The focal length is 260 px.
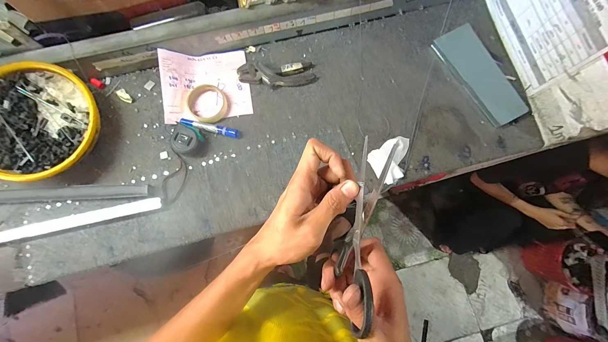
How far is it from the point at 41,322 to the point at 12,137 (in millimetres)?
1276

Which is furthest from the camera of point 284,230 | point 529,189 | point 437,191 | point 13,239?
point 437,191

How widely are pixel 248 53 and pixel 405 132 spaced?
16.57 inches

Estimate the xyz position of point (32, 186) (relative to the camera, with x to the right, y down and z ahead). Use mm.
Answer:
(-558, 32, 537)

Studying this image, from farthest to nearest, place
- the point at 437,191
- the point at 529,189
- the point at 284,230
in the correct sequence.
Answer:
1. the point at 437,191
2. the point at 529,189
3. the point at 284,230

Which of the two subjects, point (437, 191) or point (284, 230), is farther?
point (437, 191)

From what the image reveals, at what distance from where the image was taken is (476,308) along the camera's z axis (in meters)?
1.41

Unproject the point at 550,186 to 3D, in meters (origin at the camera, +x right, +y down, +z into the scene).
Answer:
(0.921, 0.059, 0.975)

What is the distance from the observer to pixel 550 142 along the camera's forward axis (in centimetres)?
58.6

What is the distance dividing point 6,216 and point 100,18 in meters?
0.46

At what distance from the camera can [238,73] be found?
24.32 inches

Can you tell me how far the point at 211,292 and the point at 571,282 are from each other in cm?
167.6

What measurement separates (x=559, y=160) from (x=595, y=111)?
1.958ft

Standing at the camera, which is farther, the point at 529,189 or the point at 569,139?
the point at 529,189

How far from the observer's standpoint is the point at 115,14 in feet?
1.91

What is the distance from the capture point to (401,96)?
2.045ft

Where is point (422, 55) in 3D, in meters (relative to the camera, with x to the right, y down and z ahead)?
(0.289, -0.281, 0.637)

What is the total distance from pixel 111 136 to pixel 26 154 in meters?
0.14

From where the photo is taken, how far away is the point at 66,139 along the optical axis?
1.693 feet

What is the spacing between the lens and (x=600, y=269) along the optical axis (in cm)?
109.8

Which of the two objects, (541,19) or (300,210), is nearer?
(300,210)

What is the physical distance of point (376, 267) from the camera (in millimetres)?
268

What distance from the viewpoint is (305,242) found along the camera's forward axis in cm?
24.5
